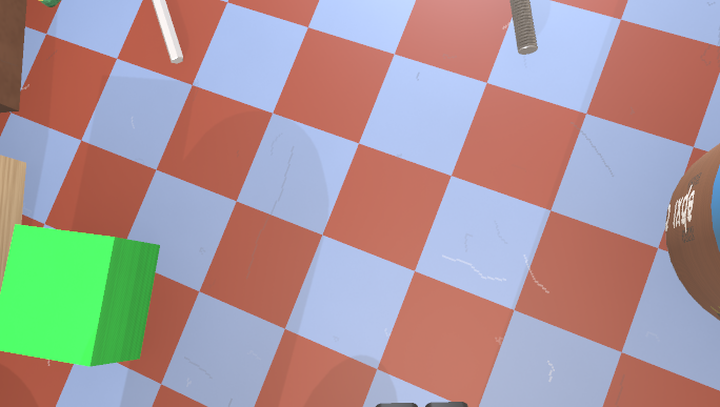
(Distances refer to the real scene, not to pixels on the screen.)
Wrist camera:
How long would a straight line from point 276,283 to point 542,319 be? 0.107 m.
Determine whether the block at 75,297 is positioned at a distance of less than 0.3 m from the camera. Yes.
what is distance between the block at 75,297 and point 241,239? 0.067 m.
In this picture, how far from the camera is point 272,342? 0.263 m.
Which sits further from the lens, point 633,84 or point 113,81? Point 113,81.
